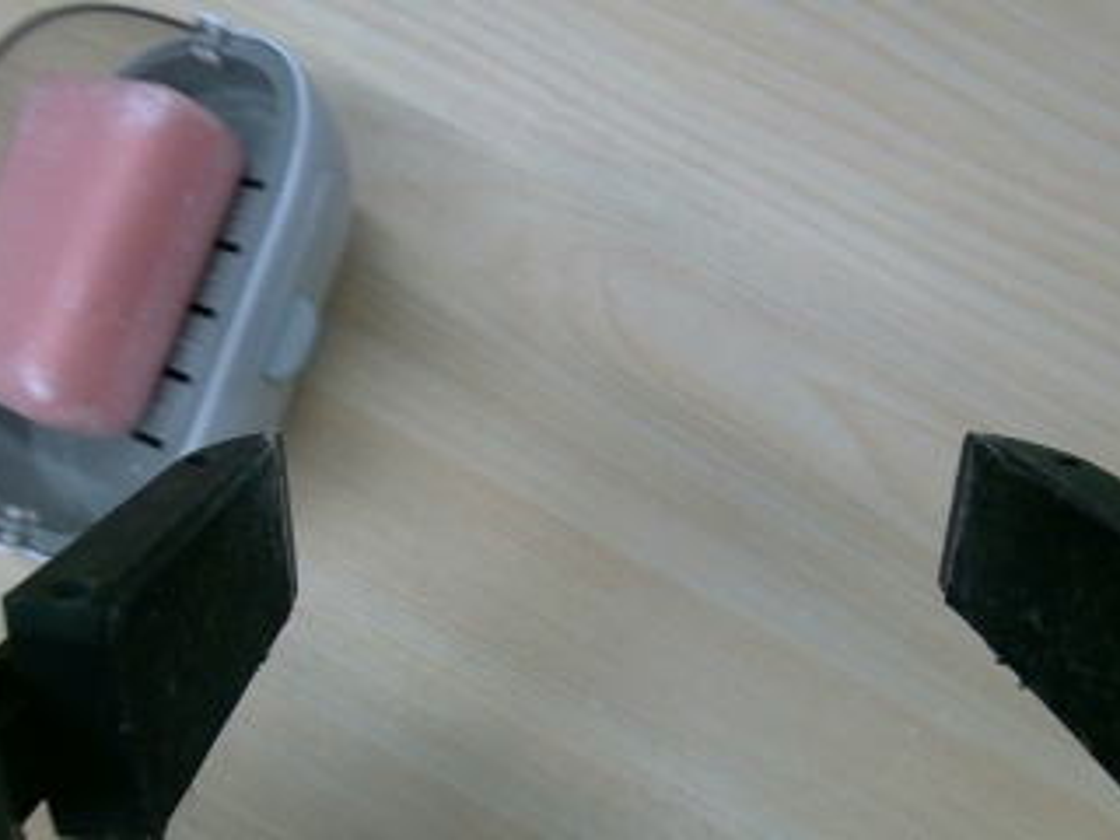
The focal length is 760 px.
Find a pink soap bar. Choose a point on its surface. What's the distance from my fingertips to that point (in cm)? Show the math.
Where the fingertips would meet: at (611, 463), depth ≈ 11.2 cm
Pink soap bar: at (92, 239), depth ≈ 16.1 cm
Forward = object depth − fingertip depth = 16.1 − 11.2 = 4.9 cm
Right of the fingertips ≈ -10.7 cm
Down from the fingertips ≈ -4.5 cm
Straight-line distance = √(forward² + right² + down²) = √(4.9² + (-10.7)² + (-4.5)²) = 12.6 cm
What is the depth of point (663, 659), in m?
0.219
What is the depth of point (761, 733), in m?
0.218
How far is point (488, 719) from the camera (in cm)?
21.7
